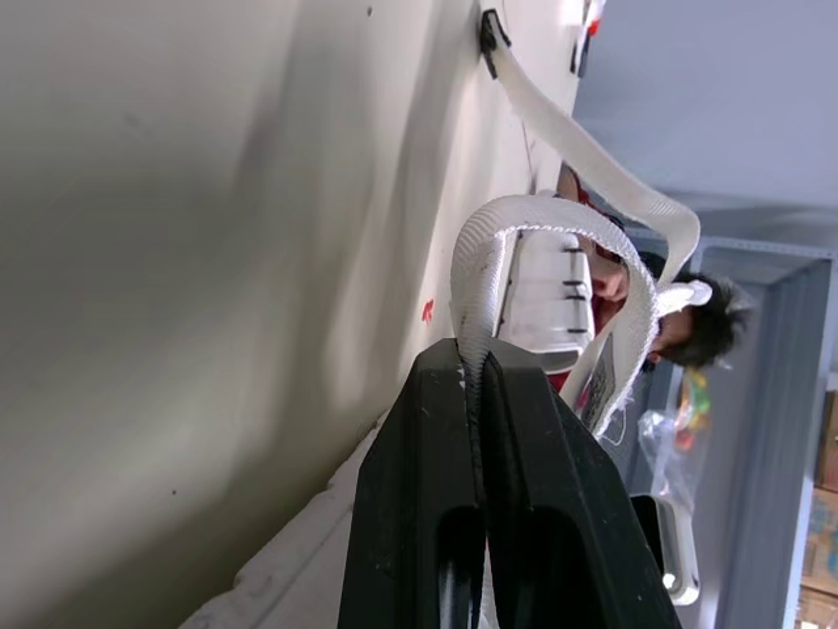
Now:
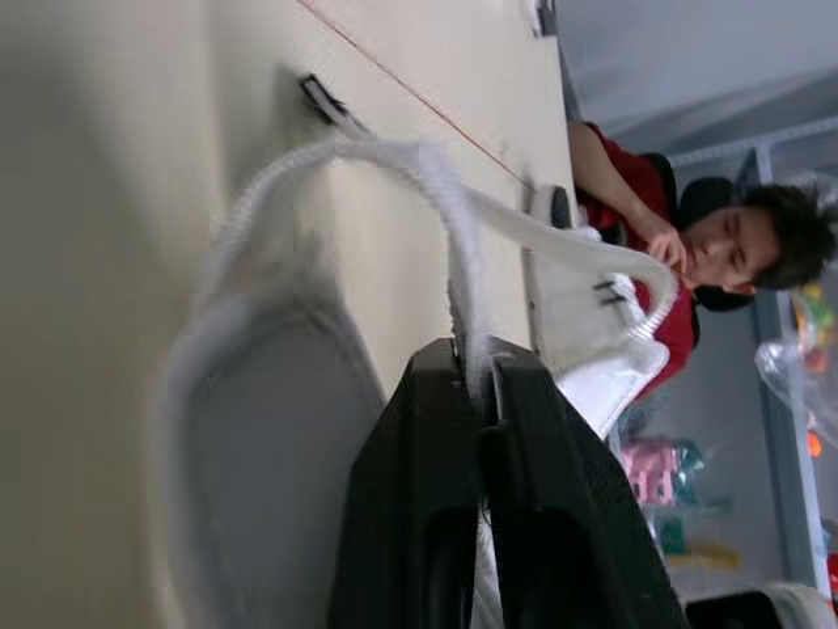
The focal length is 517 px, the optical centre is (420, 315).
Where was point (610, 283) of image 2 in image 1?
[577, 283]
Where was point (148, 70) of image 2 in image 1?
out of view
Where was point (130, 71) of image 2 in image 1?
out of view
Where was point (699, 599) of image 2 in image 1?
hidden
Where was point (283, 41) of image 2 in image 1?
out of view
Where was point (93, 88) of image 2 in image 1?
out of view
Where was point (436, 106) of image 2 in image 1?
hidden
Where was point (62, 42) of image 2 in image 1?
out of view
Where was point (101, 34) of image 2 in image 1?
out of view
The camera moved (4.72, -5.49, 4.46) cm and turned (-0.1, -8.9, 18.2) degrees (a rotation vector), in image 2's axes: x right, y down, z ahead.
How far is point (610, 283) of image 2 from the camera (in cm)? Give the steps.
Same point in image 1: (577, 283)
Lens distortion: small
Corrected for the turn = (577, 283) rotated by (0.1, 8.9, -18.2) degrees = (649, 217)
Shift in y = 217 - 283 = -66 px
Pixels from centre = 217 - 315 = -98 px
Depth = (focal length * move down - pixels from centre * move ahead) / shift = (517 * (-5.49) - (-98) * 4.46) / (-66) = (-2838.33 - (-437.08)) / (-66) = -2401.25 / (-66) = 36.4 cm
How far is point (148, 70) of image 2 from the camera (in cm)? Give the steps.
Same point in image 1: out of view, so can't triangulate
Depth by eye: about 10.5 cm
